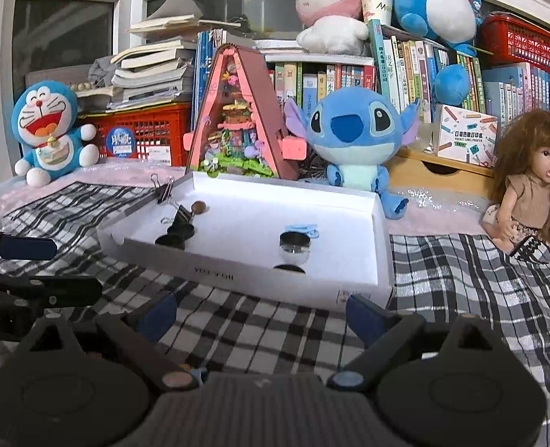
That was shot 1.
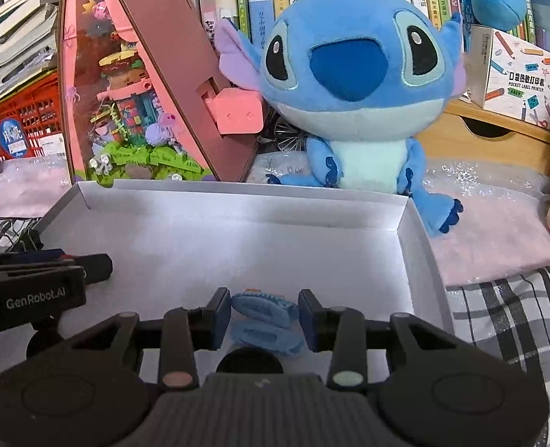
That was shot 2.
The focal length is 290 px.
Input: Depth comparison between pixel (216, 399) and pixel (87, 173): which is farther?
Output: pixel (87, 173)
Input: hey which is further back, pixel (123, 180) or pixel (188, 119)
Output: pixel (123, 180)
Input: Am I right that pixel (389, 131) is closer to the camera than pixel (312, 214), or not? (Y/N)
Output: Y
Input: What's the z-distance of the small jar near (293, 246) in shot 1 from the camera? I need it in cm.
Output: 31.0 centimetres
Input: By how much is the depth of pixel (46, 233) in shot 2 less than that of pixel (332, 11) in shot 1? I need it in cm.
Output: 28.2 centimetres
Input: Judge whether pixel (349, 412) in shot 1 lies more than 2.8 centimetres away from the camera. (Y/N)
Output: Y
